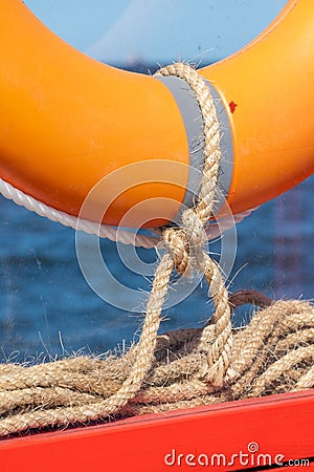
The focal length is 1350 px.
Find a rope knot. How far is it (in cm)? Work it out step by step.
Position in the image: (185, 242)
Opposite edges: (182, 275), (188, 209)
Apparent size = √((188 - 182)² + (275 - 209)²) = 66 px
Real size ≈ 6.1 cm
Depth = focal length × real size / apparent size = 1350 × 6.1 / 66 = 124.8 cm
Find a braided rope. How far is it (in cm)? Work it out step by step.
Position in the image: (196, 233)
Opposite edges: (189, 66), (215, 384)
Apparent size = √((215 - 189)² + (384 - 66)²) = 319 px
Real size ≈ 29.0 cm
Depth = focal length × real size / apparent size = 1350 × 29.0 / 319 = 122.7 cm
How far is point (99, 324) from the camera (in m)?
1.512
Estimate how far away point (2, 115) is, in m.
1.133
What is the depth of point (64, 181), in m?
1.186
